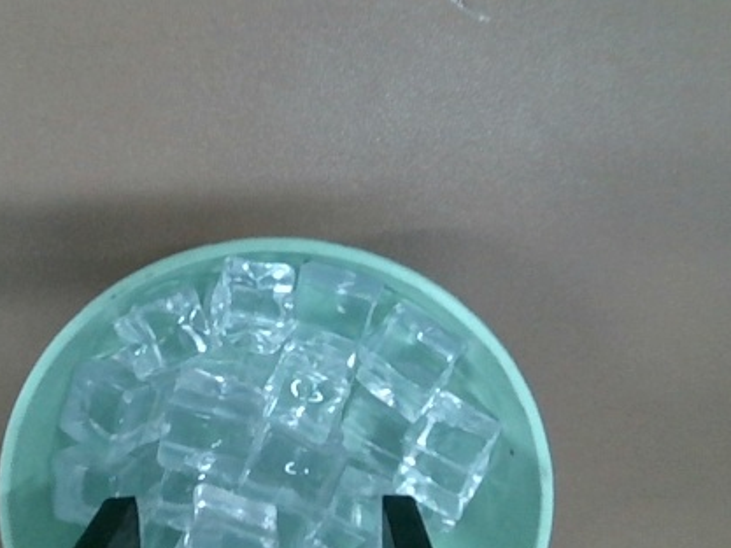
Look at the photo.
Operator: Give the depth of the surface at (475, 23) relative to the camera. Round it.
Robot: about 20 centimeters
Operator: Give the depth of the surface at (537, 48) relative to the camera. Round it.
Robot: about 20 centimeters
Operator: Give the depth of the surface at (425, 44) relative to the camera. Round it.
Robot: about 20 centimeters
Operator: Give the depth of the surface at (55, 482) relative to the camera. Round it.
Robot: about 17 centimeters
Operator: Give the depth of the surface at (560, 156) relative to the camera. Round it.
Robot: about 21 centimeters
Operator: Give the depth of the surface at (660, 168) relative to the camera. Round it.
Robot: about 21 centimeters
